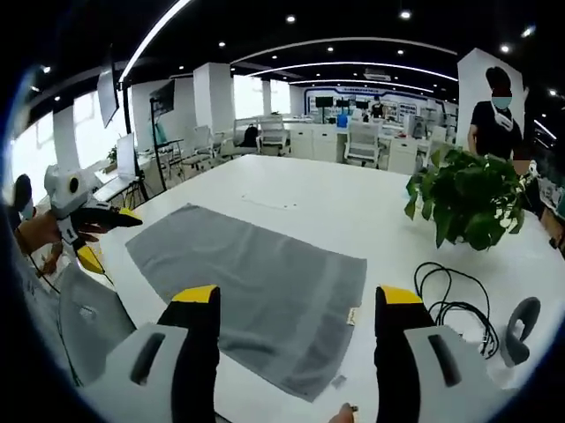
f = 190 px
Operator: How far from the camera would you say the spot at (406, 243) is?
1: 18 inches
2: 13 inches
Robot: 1: 18 inches
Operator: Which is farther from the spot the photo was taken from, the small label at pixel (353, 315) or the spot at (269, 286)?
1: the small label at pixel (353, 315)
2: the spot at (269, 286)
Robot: 2: the spot at (269, 286)
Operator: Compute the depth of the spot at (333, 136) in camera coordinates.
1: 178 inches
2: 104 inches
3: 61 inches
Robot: 2: 104 inches
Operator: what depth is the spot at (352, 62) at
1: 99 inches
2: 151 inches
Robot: 2: 151 inches
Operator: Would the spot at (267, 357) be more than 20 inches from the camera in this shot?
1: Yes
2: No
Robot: 2: No
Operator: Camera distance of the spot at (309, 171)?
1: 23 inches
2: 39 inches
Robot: 2: 39 inches
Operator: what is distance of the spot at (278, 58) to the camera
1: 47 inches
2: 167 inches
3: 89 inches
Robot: 2: 167 inches
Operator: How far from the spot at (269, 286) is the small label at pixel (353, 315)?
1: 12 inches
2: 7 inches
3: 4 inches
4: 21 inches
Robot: 2: 7 inches
